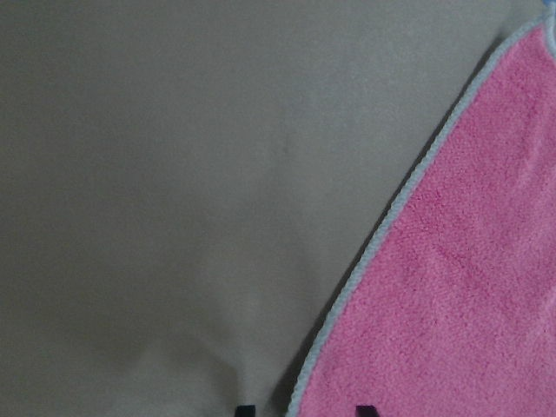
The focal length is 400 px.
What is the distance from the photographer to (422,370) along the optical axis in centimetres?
19.2

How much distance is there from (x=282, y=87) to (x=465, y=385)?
16.8 centimetres

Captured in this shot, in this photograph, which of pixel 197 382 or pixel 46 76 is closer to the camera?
pixel 46 76

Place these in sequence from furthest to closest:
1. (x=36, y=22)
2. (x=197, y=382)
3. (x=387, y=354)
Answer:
(x=387, y=354), (x=197, y=382), (x=36, y=22)

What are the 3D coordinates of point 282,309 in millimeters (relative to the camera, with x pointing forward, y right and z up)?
(174, 2, -43)

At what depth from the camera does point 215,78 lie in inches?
6.37

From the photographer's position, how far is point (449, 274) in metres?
0.200

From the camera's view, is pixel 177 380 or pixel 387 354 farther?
pixel 387 354

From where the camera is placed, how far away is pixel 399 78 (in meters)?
0.193

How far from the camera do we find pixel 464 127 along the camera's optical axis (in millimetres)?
205

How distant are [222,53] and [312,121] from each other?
47 mm

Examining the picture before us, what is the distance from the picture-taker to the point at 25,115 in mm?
139

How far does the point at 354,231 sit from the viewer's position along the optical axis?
7.32 inches

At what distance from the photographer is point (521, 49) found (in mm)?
219

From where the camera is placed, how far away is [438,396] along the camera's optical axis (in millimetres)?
194

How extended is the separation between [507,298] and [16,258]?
0.226m

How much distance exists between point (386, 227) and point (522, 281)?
91 mm

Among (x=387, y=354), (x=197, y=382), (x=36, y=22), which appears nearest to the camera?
(x=36, y=22)

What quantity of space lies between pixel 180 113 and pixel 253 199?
0.045 meters

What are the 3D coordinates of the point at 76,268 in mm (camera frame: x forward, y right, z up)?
(145, -73, -21)

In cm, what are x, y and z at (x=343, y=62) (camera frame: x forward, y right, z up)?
(18.2, 3.0, 6.6)

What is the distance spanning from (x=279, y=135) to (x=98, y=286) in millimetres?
93

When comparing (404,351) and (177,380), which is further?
(404,351)
